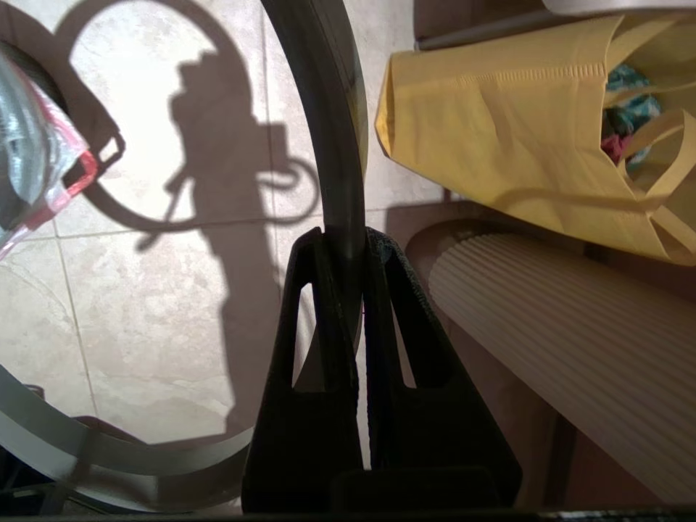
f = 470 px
Tell me the distance from the viewpoint to the ribbed cylinder located at (606, 348). Report lengths in mm. Number only.
=> 434
Tell me the distance from the viewpoint to the spot at pixel (208, 158). Report lengths in mm. Number only.
=> 643
Tell me the distance from the viewpoint to the spot at pixel (670, 439). Report lengths in mm. Number only.
=> 363
Tell me the distance from the viewpoint to the spot at pixel (417, 257). Report lengths in mm. Number only.
=> 750
Tell me the distance from the viewpoint to the spot at pixel (235, 423). Report lengths in mm. Number only.
=> 793
